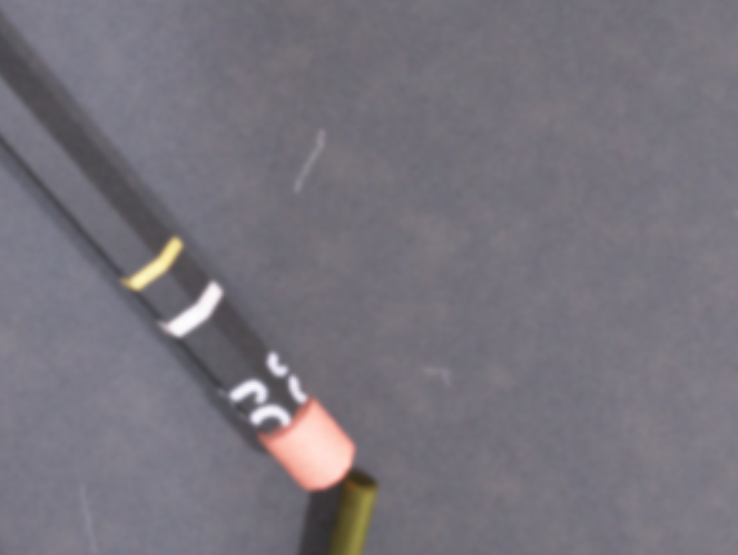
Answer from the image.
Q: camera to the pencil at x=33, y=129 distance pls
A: around 123 mm
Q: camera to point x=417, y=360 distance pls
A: around 148 mm
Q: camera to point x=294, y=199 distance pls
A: around 138 mm
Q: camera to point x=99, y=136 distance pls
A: around 132 mm
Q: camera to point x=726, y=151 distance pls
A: around 140 mm
